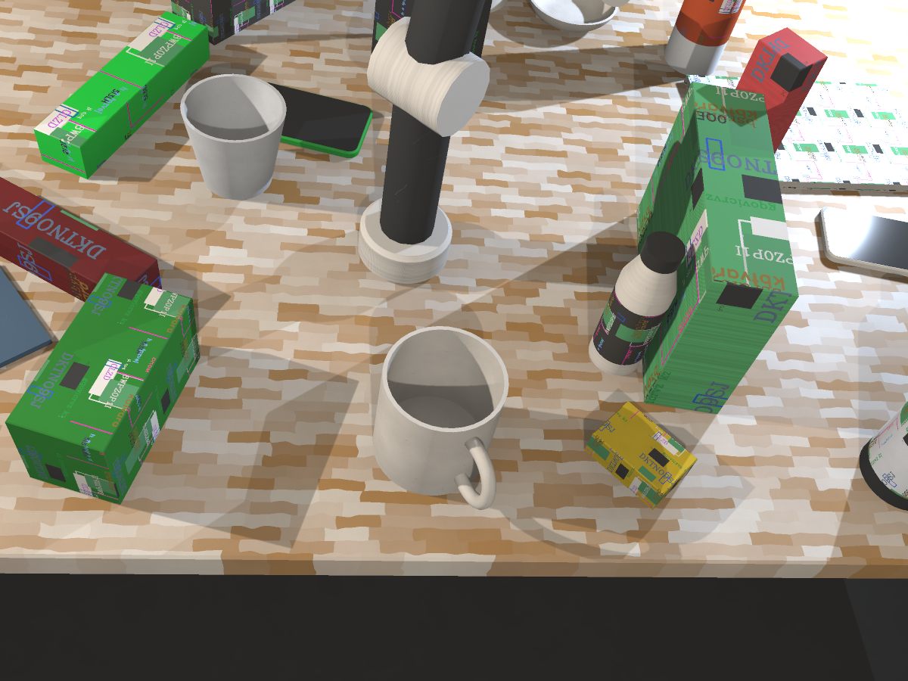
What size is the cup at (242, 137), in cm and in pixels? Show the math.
Real size ~ 10.4 cm
Edges: (222, 75), (261, 193)
Apparent size = sqrt((261 - 222)**2 + (193 - 75)**2) = 124 px
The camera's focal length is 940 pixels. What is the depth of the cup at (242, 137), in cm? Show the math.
Distance from the camera = focal length * real size / apparent size = 940 * 10.4 / 124 = 78.8 cm
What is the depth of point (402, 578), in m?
1.606
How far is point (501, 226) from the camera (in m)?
0.851
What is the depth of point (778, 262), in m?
0.654
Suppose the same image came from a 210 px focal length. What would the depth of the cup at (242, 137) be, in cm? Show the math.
Distance from the camera = focal length * real size / apparent size = 210 * 10.4 / 124 = 17.6 cm
